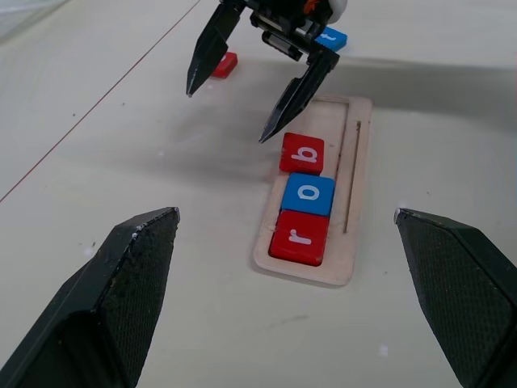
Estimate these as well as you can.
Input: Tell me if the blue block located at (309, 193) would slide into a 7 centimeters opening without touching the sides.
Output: yes
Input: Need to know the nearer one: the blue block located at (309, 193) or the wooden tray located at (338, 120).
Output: blue block
